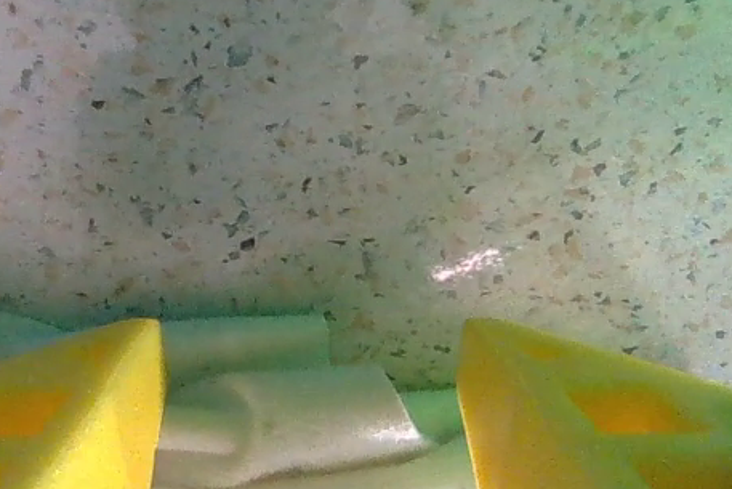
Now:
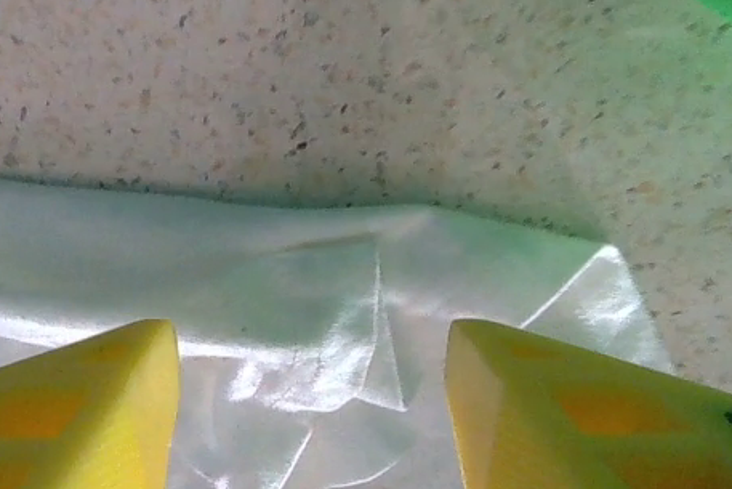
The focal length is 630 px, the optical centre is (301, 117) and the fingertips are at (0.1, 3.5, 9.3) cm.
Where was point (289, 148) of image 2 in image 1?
[228, 249]
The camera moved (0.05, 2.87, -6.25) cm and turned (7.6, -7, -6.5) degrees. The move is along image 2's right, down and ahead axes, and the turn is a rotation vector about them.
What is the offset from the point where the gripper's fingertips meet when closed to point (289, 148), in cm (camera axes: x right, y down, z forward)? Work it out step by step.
In image 1: (228, 249)
Lens distortion: small
Without the rotation = (228, 249) rotated by (-7.6, 7, 6.5) degrees = (284, 333)
Disparity in y = 333 - 148 = 185 px
Pixels from centre = 333 - 117 = 216 px
Depth = (focal length * move down - pixels from centre * move ahead) / disparity = (630 * 2.87 - 216 * (-6.25)) / 185 = (1808.1 - (-1350)) / 185 = 3158.1 / 185 = 17.1 cm
Right of the camera = (x - centre x) * depth / focal length = (289 - 301) * 17.1 / 630 = -0.3 cm
Down from the camera = (y - centre y) * depth / focal length = (148 - 117) * 17.1 / 630 = 0.8 cm
Offset = (right, down, depth) - fingertips = (-0.3, 0.8, 17.1) - (0.1, 3.5, 9.3) = (-0.4, -2.7, 7.8) cm
Between the fingers? no
